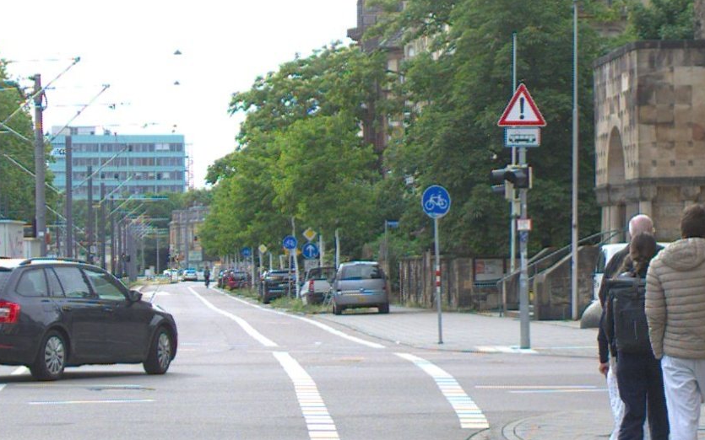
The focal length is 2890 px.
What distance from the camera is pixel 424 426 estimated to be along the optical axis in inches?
1032

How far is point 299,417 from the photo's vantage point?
27597mm

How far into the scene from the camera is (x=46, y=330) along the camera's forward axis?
110ft

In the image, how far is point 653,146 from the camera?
7377 cm

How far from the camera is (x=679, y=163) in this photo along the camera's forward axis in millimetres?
72479
